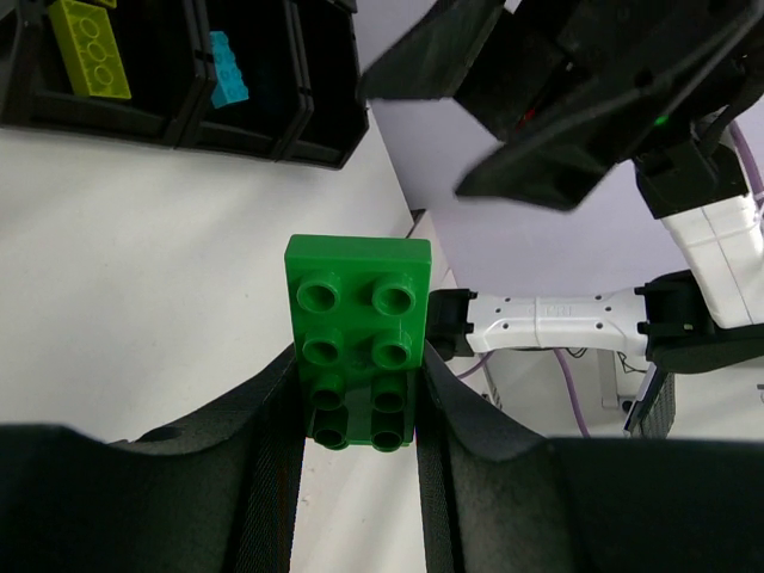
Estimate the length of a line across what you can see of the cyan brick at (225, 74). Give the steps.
Physical span ≈ 6.7 cm
Edges: (220, 31), (230, 104)
Span in the image = √((230 - 220)² + (104 - 31)²) = 74 px
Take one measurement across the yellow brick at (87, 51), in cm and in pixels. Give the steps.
Physical span ≈ 3.9 cm
Edges: (62, 59), (116, 43)
Span in the image = √((116 - 62)² + (59 - 43)²) = 56 px
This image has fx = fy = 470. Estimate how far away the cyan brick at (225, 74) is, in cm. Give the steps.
Distance = focal length · physical span / span in the image = 470 · 6.7 / 74 = 42.6 cm
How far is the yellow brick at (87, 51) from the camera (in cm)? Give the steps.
Distance = focal length · physical span / span in the image = 470 · 3.9 / 56 = 32.7 cm
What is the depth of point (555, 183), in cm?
19.9
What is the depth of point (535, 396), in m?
1.164
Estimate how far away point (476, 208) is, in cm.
80.8
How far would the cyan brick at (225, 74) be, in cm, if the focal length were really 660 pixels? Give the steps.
Distance = focal length · physical span / span in the image = 660 · 6.7 / 74 = 59.8 cm
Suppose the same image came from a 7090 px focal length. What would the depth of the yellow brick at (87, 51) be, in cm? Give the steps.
Distance = focal length · physical span / span in the image = 7090 · 3.9 / 56 = 493.8 cm
